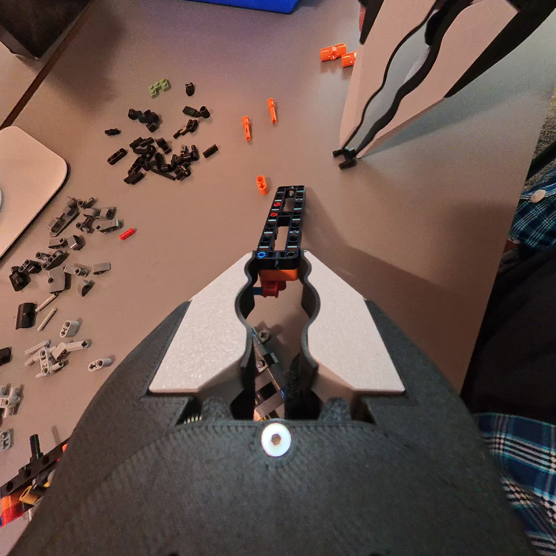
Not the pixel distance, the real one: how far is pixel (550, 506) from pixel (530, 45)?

approximately 32.1 centimetres

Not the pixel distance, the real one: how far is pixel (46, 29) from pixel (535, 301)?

approximately 65.0 centimetres

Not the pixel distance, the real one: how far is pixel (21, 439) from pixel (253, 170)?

approximately 31.2 centimetres

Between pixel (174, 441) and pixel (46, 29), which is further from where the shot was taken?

pixel (46, 29)

